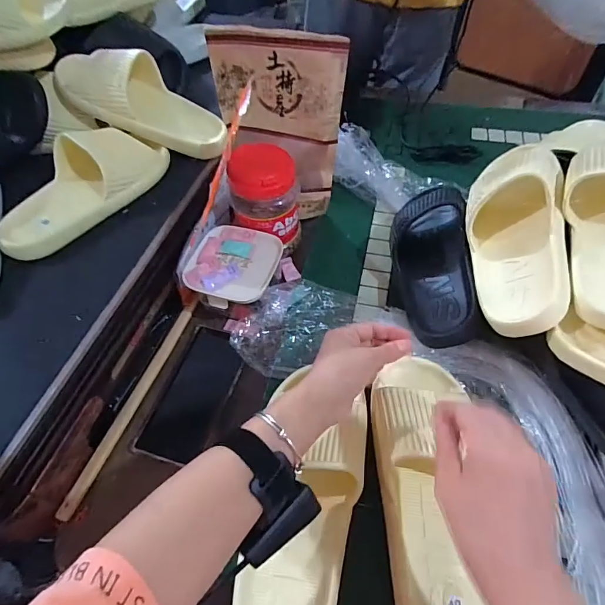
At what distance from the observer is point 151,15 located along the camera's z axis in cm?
75.5

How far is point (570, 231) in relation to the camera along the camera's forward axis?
425 millimetres

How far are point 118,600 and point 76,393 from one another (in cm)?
23.9

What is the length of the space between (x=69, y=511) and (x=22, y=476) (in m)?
0.077

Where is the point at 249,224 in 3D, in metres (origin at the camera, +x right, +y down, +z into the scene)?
(-0.071, -0.106, 0.551)

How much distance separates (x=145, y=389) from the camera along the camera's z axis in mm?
483

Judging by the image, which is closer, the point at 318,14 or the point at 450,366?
the point at 450,366

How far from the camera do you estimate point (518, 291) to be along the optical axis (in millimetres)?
414

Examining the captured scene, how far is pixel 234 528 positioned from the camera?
276mm

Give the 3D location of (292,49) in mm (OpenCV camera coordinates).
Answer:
(-12, -307, 494)

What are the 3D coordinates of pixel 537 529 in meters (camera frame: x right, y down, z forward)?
(0.135, 0.130, 0.234)

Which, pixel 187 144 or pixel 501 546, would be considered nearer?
pixel 501 546

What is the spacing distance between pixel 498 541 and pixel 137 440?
0.360m

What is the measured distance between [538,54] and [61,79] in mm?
1539

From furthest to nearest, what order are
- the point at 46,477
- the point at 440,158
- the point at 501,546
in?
the point at 440,158
the point at 46,477
the point at 501,546

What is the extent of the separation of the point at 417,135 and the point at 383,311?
1.400ft

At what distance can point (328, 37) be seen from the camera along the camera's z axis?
1.578ft

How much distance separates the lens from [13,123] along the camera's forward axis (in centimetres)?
52.0

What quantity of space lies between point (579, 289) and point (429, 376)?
0.543ft

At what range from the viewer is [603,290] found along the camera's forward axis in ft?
1.234

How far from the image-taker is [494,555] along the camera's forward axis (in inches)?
9.40

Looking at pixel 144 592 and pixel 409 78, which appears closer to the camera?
pixel 144 592

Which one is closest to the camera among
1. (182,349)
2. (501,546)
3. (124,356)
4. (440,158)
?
(501,546)
